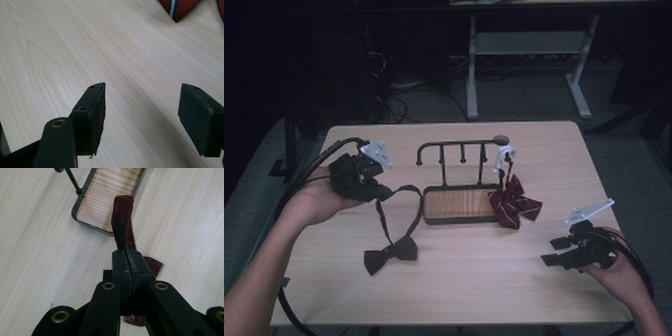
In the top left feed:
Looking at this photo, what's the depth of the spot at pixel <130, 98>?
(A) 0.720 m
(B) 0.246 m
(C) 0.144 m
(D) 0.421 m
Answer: (C) 0.144 m
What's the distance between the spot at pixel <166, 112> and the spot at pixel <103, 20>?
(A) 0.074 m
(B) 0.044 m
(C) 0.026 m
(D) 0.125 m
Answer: (D) 0.125 m
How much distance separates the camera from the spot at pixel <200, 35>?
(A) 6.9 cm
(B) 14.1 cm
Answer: (B) 14.1 cm
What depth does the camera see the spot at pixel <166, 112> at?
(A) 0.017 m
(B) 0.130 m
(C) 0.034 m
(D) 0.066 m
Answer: (B) 0.130 m
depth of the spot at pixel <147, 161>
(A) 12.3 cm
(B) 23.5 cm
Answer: (A) 12.3 cm
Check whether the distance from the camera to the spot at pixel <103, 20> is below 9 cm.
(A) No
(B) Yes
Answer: (A) No
